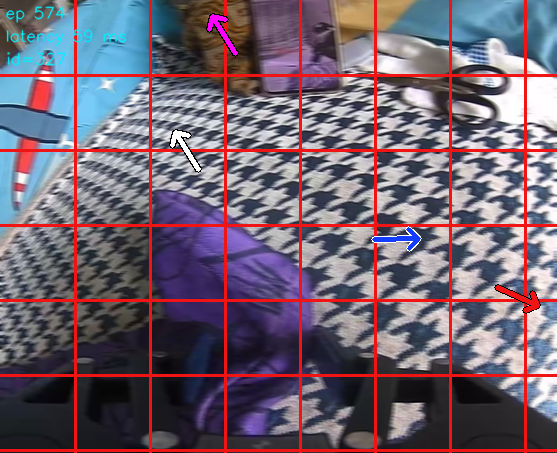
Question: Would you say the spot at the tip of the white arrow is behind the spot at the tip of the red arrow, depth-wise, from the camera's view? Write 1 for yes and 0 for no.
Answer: 1

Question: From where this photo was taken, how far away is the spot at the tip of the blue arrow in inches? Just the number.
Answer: 7.1

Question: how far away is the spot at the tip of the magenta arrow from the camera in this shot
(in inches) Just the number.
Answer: 10.8

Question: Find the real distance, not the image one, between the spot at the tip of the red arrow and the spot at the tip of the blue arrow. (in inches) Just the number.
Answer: 3.1

